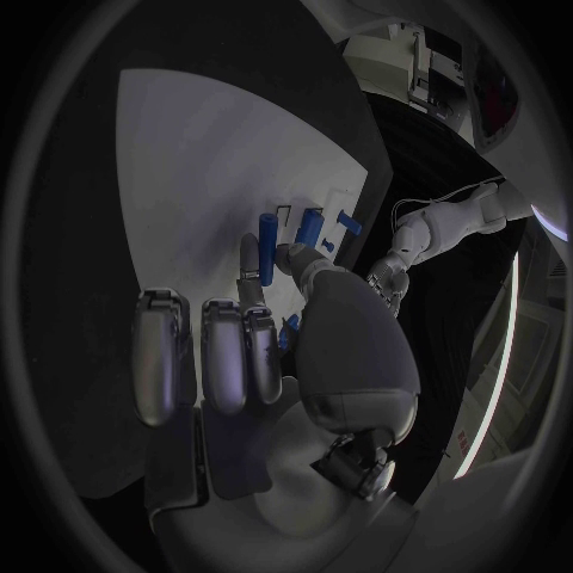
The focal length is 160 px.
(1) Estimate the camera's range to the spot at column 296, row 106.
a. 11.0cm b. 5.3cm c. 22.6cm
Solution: a
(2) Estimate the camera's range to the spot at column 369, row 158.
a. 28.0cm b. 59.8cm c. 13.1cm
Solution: a
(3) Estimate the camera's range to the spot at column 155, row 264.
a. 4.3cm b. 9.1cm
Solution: b
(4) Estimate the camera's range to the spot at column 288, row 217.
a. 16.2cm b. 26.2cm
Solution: a
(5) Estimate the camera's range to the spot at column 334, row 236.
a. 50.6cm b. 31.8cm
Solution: b
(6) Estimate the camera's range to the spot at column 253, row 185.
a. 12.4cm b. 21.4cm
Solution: a
